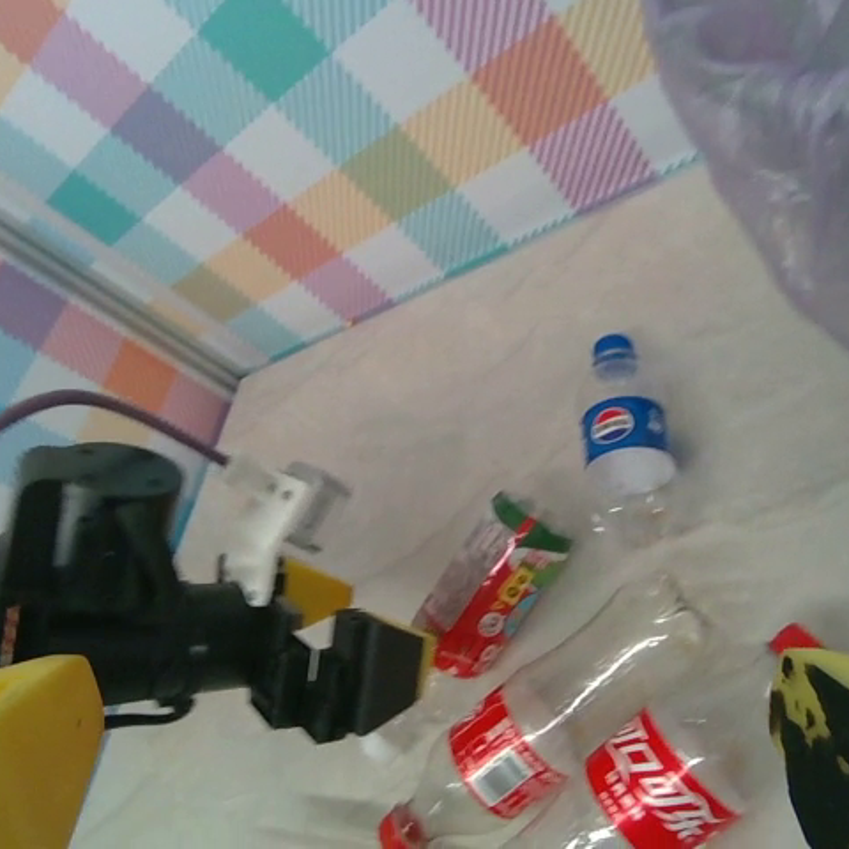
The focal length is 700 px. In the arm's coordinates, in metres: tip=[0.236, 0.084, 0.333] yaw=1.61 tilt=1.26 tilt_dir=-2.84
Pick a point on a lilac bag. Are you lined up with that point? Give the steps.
Lilac bag: at (841, 115)
Spot straight below the gripper: right of the image
Gap right in the image ≈ 0.085 m (measured in the arm's xy plane; from this camera angle, the point appears left of the landing spot)
Gap up in the image ≈ 0.114 m
Image right, in the arm's axes = (cos(yaw), sin(yaw)) = (cos(1.61), sin(1.61)) = (-0.039, 0.999)
Image up, in the arm's axes = (-sin(yaw), cos(yaw)) = (-0.999, -0.039)
Move = gap right × image right + gap up × image up = 0.085 × (-0.039, 0.999) + 0.114 × (-0.999, -0.039) = (-0.117, 0.080) m
Target = tip + move = (0.236, 0.084) + (-0.117, 0.080) = (0.119, 0.164) m
Distance to move = √((-0.117)² + 0.080²) = 0.142 m
Lined up (within 0.02 m)? 0.142 ≥ 0.02, so no
